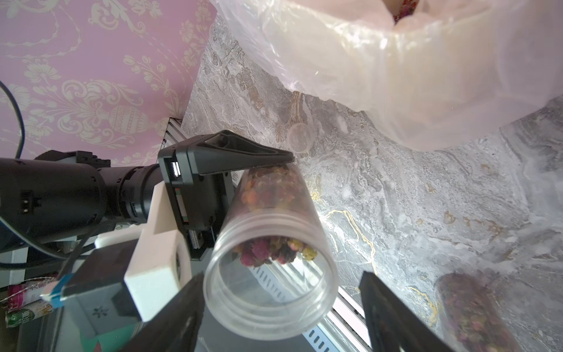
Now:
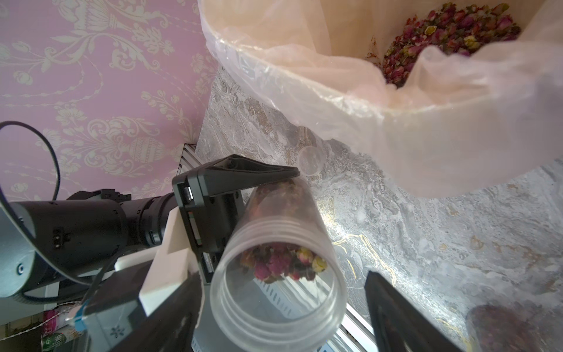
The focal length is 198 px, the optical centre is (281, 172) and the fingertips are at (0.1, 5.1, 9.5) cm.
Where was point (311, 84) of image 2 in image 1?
[317, 13]
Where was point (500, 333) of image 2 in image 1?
[463, 293]
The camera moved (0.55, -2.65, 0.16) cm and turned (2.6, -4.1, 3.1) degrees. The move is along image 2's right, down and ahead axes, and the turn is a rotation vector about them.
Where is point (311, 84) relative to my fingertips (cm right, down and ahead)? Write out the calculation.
Match in image 1: (317, 13)
Lens distortion: small
Corrected for the turn = (317, 13) rotated by (-2.6, 4.1, -3.1) degrees = (322, 23)
Shift in y = 23 - 84 = -61 px
Pixels from centre = 23 - 172 = -149 px
Depth = (focal length × move down - pixels from centre × move ahead) / shift = (198 × (-2.65) - (-149) × 0.16) / (-61) = (-524.7 - (-23.84)) / (-61) = -500.86 / (-61) = 8.2 cm
Right of the camera ≈ 1.2 cm
Down from the camera ≈ -3.4 cm
From the fingertips = (right, down, depth) - fingertips = (1.2, -3.4, 8.2) - (0.1, 5.1, 9.5) = (1.1, -8.5, -1.3) cm
Would closing now pinch that exact spot? no
